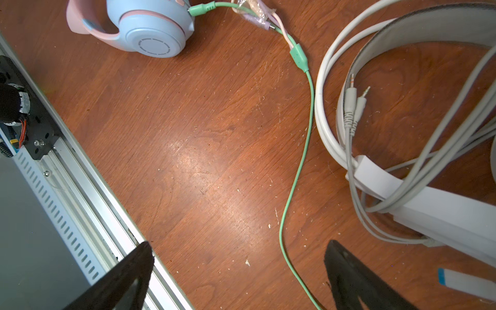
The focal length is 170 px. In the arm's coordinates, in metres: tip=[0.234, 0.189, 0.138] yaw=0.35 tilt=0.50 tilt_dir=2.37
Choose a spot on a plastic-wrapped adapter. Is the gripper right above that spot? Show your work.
Plastic-wrapped adapter: at (258, 11)
Spot straight below the gripper: (260, 190)
Error right in the image ~ 0.000 m
Error up in the image ~ 0.208 m
Image right, in the arm's axes = (cos(yaw), sin(yaw)) = (cos(0.35), sin(0.35)) = (0.939, 0.343)
Image up, in the arm's axes = (-sin(yaw), cos(yaw)) = (-0.343, 0.939)
Move = error right * image right + error up * image up = 0.000 * (0.939, 0.343) + 0.208 * (-0.343, 0.939) = (-0.071, 0.195) m
New position = tip + move = (0.234, 0.189) + (-0.071, 0.195) = (0.163, 0.384) m
Distance to move = sqrt((-0.071)**2 + 0.195**2) = 0.208 m
Lined up (within 0.02 m)? 0.208 >= 0.02, so no
